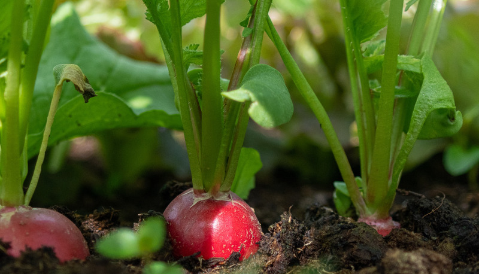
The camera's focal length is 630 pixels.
the radish at [211, 225] camera depth:
17 centimetres
farther of the broad green leaf at [107, 78] and the stem base at [381, 224]:
the broad green leaf
depth at the green stem at [320, 118]:
19 centimetres
distance from the broad green leaf at [107, 78] to the stem base at [381, 224]:
14 centimetres
